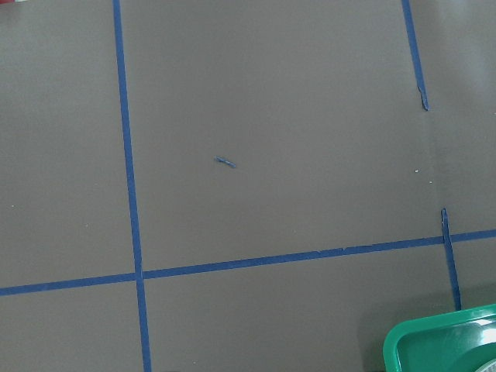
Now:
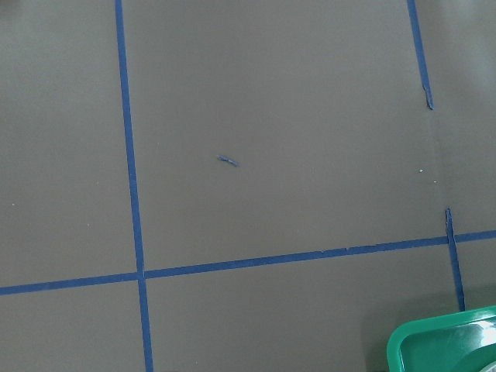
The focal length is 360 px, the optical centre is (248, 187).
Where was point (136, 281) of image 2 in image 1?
[134, 282]
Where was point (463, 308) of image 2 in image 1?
[459, 308]
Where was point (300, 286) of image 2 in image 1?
[297, 286]
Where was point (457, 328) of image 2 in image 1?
[454, 327]
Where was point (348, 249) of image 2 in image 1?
[344, 249]
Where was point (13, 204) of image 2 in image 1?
[12, 205]
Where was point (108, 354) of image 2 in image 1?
[107, 354]
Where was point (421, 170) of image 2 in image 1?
[416, 171]
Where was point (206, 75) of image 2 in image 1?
[203, 77]
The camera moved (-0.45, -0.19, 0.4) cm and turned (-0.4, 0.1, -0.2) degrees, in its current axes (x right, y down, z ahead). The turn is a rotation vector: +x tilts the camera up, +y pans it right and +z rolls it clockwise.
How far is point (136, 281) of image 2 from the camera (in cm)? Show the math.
In image 1: (134, 282)
Lens distortion: small
Without the rotation = (134, 282) rotated by (0.4, -0.1, 0.2) degrees = (133, 279)
Shift in x = 133 - 136 = -3 px, too small to triangulate
Depth by eye ≈ 46.2 cm
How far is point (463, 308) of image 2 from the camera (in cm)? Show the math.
In image 1: (459, 308)
Lens distortion: small
Without the rotation = (459, 308) rotated by (0.4, -0.1, 0.2) degrees = (457, 306)
Shift in x = 457 - 463 = -6 px, too small to triangulate
Depth by eye ≈ 45.2 cm
